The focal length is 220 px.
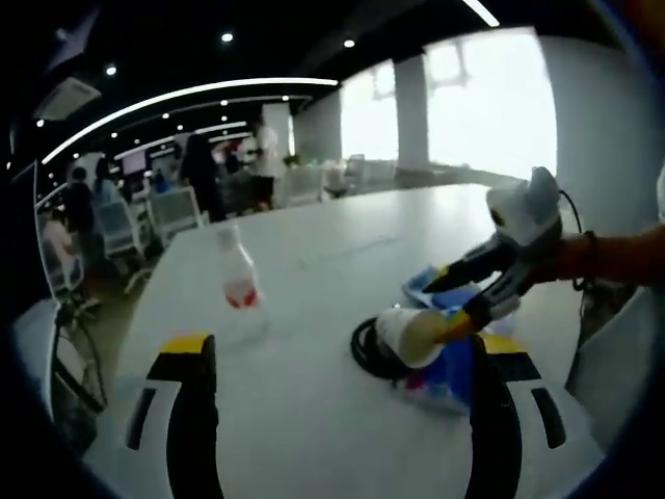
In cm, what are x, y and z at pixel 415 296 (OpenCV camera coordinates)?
(12.7, 9.0, 35.8)

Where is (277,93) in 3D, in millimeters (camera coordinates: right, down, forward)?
(-1493, -3571, 4177)

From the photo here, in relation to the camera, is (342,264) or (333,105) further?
(333,105)

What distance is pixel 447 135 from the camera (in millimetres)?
2261

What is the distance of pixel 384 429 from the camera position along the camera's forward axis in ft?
0.546

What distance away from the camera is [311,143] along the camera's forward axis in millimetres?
5473

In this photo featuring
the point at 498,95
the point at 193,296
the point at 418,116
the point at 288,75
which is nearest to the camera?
the point at 193,296

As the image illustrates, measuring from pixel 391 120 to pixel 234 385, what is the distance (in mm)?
3635

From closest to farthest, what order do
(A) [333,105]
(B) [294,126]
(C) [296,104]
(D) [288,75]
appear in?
(D) [288,75], (A) [333,105], (C) [296,104], (B) [294,126]

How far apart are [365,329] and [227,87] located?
511.6cm

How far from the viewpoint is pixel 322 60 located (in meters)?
2.952

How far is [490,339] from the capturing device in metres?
0.081

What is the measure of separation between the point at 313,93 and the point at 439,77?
3.693 meters

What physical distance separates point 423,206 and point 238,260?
3.027 ft

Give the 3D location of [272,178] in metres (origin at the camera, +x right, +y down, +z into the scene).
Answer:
(-0.780, -0.752, 2.360)

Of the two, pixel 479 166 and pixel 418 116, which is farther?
pixel 418 116

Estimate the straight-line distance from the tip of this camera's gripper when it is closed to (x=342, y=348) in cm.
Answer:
18.6

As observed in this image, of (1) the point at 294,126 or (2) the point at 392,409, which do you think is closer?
(2) the point at 392,409

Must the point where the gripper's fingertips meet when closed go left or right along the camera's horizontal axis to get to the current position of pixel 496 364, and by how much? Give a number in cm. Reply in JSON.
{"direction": "right", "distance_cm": 6.5}

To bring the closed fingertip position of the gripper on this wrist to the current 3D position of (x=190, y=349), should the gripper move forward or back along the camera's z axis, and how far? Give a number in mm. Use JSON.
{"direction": "back", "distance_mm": 53}

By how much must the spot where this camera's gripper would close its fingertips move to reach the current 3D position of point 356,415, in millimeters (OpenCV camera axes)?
(20, 136, 63)

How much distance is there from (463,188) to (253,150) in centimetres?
223.1

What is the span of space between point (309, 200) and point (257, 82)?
277.5 centimetres

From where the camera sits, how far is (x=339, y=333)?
312 mm

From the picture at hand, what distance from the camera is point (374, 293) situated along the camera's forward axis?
40.2 centimetres

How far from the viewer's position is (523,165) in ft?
5.006

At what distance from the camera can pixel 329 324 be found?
13.03 inches
